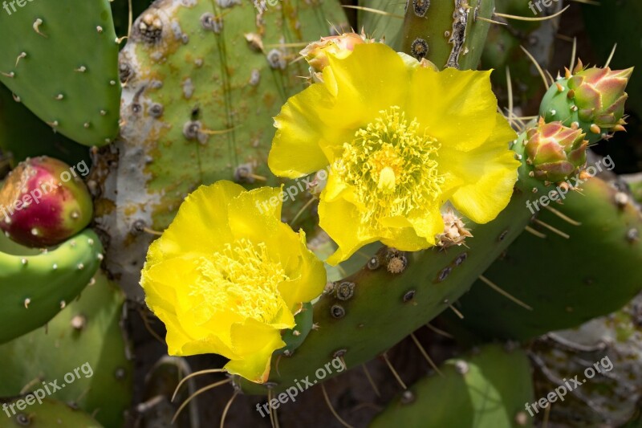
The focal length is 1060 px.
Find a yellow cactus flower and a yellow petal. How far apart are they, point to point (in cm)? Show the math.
Yellow cactus flower: at (396, 147), depth ≈ 33.0 cm
Yellow petal: at (484, 174), depth ≈ 32.8 cm
Gap across the image ≈ 2.8 cm
Depth gap = 33.0 − 32.8 = 0.2 cm
Distance = √(gap across the image² + depth gap²) = √(2.8² + 0.2²) = 2.8 cm
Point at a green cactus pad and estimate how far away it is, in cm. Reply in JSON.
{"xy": [398, 295], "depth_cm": 37.3}
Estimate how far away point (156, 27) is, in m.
0.427
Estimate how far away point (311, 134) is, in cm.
33.1
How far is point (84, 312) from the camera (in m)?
0.470
